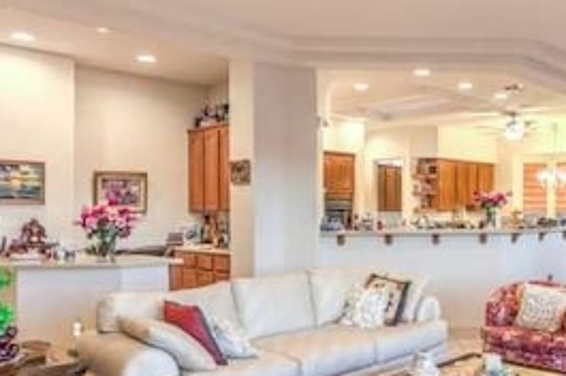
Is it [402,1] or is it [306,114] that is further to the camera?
[306,114]

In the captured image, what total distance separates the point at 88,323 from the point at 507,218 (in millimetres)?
5077

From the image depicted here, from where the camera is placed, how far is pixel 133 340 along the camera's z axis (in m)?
3.56

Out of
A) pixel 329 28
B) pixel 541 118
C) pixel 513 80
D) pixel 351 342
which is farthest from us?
pixel 541 118

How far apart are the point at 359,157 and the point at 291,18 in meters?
5.04

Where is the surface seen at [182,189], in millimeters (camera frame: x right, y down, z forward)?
(-1144, 25, 7901)

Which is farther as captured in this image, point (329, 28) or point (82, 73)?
point (82, 73)

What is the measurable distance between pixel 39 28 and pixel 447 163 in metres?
6.85

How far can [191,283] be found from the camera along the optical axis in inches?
278

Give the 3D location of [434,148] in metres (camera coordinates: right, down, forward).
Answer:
(2.63, -0.68, 10.24)

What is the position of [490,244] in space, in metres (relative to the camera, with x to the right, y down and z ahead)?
(2.35, 0.64, 6.59)

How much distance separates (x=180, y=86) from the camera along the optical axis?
793 cm

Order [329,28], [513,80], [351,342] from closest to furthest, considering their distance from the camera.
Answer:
[351,342] → [329,28] → [513,80]

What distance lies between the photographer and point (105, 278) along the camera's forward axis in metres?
5.59

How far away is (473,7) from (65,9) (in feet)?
9.73

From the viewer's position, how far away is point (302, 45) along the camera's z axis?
581 centimetres

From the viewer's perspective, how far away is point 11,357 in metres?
3.07

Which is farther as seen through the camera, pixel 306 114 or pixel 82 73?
pixel 82 73

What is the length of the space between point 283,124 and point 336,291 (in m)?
1.88

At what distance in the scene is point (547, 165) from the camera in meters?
11.4

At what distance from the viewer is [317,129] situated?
236 inches

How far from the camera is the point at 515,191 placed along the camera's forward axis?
1161cm

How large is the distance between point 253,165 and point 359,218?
1.81 meters
